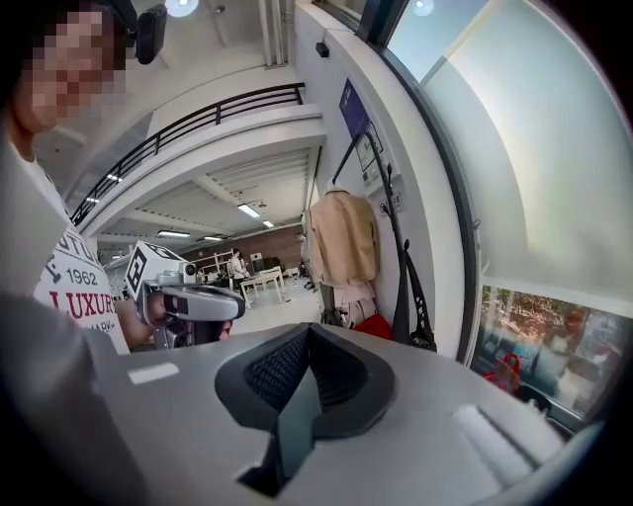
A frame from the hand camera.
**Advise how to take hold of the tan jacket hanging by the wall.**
Grip it near the collar and lift it gently off its hook so the fabric doesn't snag.

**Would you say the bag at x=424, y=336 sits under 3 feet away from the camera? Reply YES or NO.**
YES.

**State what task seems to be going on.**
Someone holding a handheld gripper device

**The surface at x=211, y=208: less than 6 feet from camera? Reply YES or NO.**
NO.

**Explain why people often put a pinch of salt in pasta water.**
It seasons the pasta as it cooks, giving it more flavor.

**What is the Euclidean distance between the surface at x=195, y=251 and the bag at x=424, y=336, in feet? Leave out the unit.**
27.2

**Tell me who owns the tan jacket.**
Can't tell from the photo

